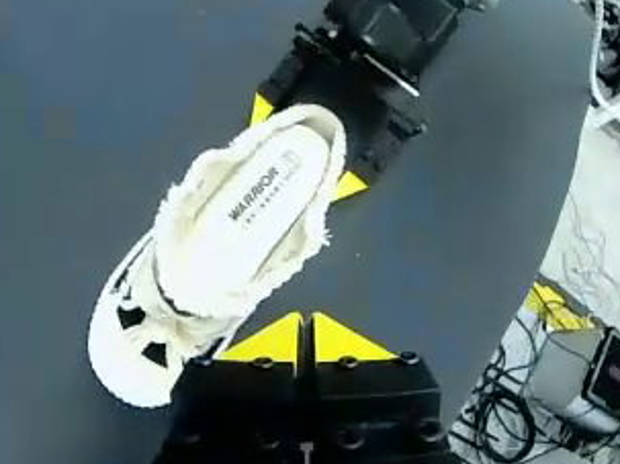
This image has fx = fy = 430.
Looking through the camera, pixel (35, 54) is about 33.1 cm away.
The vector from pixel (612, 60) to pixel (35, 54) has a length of 199.1 cm.
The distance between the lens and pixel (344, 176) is 32.7 cm.
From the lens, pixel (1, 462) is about 26.5 cm away.
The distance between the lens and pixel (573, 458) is 89.3 cm.
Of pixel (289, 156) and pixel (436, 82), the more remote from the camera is pixel (436, 82).
